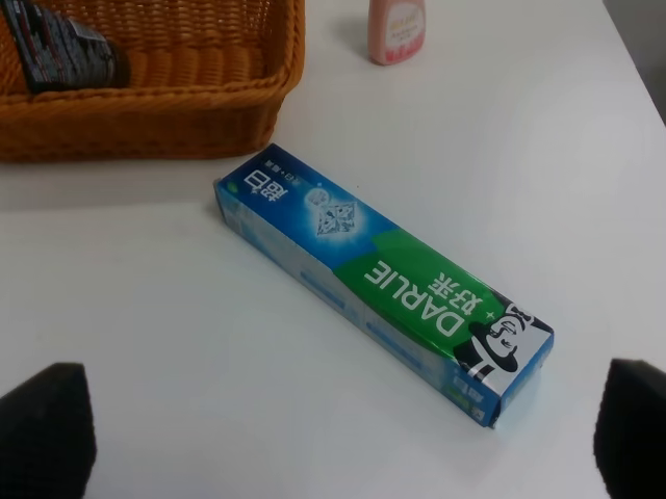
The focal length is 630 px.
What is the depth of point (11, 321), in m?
0.426
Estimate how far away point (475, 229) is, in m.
0.461
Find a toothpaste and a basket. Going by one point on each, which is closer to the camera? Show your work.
Toothpaste: pixel (383, 283), depth ≈ 38.4 cm
Basket: pixel (157, 114), depth ≈ 44.3 cm
Depths: 38.4 < 44.3
Answer: toothpaste
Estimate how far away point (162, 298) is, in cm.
43.3
